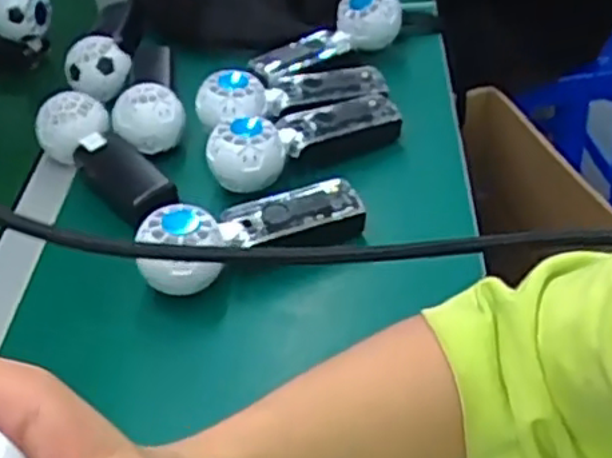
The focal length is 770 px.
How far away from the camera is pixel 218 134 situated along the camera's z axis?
630 millimetres

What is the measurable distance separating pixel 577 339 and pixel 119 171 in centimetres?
42.8

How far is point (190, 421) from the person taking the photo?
565 mm

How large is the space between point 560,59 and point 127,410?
98.2 cm

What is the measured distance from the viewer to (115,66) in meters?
0.771

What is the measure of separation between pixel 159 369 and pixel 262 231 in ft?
0.413

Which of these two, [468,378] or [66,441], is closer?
[66,441]

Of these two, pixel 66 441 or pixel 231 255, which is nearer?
pixel 66 441

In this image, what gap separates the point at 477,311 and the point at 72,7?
74.6cm

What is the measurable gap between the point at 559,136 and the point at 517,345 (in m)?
1.137

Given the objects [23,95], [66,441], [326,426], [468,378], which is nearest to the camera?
[66,441]

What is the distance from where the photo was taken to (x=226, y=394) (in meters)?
0.563

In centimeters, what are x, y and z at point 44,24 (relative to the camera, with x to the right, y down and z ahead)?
(-29.2, -22.9, 85.1)

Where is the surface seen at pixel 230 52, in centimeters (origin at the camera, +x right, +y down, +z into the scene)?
(-8.3, -19.4, 84.2)

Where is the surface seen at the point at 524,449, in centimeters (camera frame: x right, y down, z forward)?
(10.8, 10.9, 38.1)

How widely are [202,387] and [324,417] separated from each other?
10.02 inches

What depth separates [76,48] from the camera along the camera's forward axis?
772mm

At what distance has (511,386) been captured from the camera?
371 mm

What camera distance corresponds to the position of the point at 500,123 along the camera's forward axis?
115.7cm

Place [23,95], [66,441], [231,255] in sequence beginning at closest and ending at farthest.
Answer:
[66,441]
[231,255]
[23,95]

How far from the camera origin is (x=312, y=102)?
70.1 centimetres

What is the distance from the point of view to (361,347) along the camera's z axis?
0.383 meters

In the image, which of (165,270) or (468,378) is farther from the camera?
(165,270)
